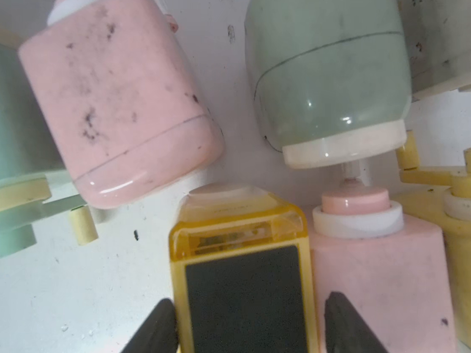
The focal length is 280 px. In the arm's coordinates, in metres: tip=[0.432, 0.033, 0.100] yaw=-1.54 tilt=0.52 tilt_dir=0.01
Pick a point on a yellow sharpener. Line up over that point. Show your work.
Yellow sharpener: pixel (245, 329)
Spot straight below the gripper: (235, 308)
Offset right in the picture ≈ 0.002 m
Offset up in the picture ≈ -0.002 m
Picture right, in the arm's axes = (cos(yaw), sin(yaw)) = (cos(-1.54), sin(-1.54)) = (0.031, -1.000)
Picture up, in the arm's axes = (-sin(yaw), cos(yaw)) = (1.000, 0.031)
Move = offset right × picture right + offset up × picture up = 0.002 × (0.031, -1.000) + (-0.002) × (1.000, 0.031) = (-0.002, -0.002) m
Goal = tip + move = (0.432, 0.033) + (-0.002, -0.002) = (0.430, 0.031) m
Distance to move = √((-0.002)² + (-0.002)²) = 0.003 m
Already lined up (within 0.02 m)? 0.003 < 0.02, so yes
